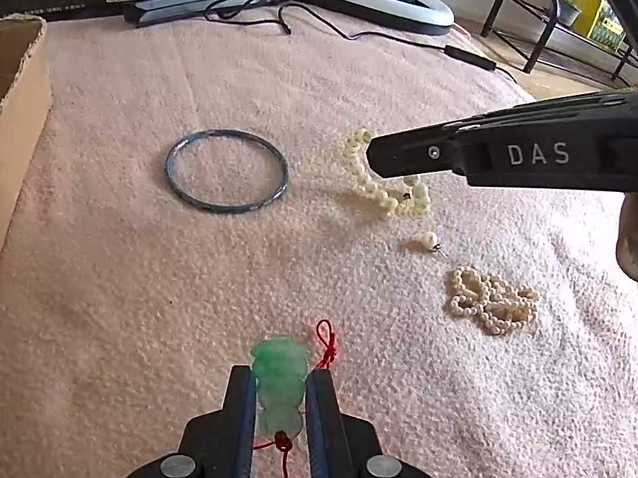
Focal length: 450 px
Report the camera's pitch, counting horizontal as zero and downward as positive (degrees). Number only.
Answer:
45
